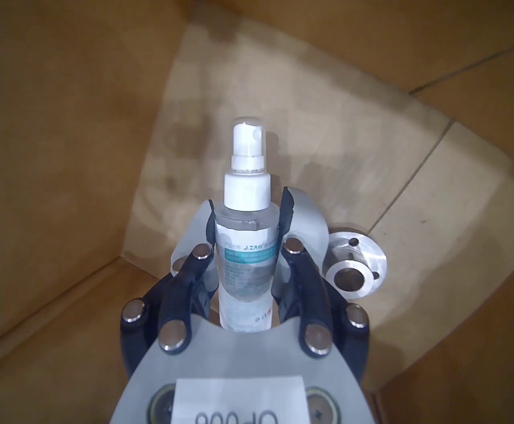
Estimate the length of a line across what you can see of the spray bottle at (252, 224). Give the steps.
Real size ≈ 3.3 cm
Opposite edges: (216, 224), (277, 224)
Apparent size = 277 - 216 = 61 px
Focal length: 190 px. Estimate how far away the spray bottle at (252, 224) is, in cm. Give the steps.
Distance from the camera = focal length * real size / apparent size = 190 * 3.3 / 61 = 10.3 cm
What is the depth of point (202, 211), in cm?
11.4
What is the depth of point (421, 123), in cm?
10.7
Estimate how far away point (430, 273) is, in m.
0.131
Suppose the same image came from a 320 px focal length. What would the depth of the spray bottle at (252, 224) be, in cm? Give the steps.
Distance from the camera = focal length * real size / apparent size = 320 * 3.3 / 61 = 17.3 cm
